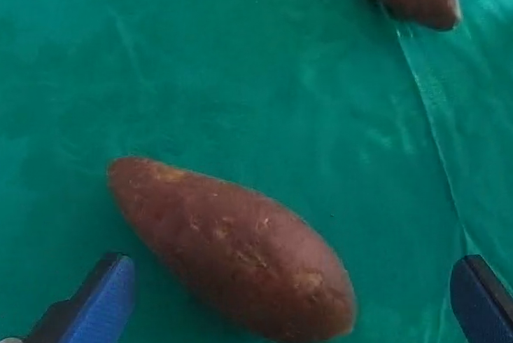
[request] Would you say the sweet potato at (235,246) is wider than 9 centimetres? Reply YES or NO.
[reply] NO
